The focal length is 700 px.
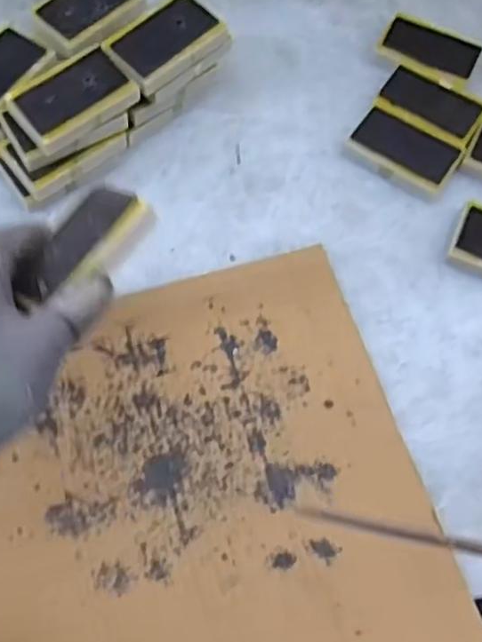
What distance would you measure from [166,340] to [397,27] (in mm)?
339

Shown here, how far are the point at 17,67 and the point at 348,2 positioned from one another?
0.997 feet

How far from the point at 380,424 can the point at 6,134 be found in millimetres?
331

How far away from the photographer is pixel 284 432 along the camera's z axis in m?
0.462

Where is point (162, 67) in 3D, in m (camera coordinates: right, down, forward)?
(-0.056, -0.181, 0.484)

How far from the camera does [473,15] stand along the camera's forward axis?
0.626 metres

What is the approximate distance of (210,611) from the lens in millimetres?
415

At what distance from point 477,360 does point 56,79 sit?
1.150 ft

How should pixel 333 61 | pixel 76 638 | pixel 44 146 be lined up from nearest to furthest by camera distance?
pixel 76 638, pixel 44 146, pixel 333 61

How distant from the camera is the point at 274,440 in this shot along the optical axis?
0.460m

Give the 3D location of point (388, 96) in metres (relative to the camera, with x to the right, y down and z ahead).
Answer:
(0.117, -0.181, 0.565)

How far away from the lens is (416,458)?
46.8 cm

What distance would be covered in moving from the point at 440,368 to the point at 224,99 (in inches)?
10.78

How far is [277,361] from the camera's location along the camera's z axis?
0.479 meters

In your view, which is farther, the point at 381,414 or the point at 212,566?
the point at 381,414

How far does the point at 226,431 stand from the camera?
18.02 inches

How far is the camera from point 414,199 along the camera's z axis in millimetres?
540

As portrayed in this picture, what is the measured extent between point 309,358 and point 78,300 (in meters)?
0.200

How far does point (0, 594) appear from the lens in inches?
16.05

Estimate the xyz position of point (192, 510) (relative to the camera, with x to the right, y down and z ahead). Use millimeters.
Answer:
(-31, 116, 437)

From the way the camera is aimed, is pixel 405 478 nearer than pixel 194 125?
Yes

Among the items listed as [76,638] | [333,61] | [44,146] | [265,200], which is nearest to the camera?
[76,638]

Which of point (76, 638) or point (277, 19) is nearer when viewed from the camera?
point (76, 638)
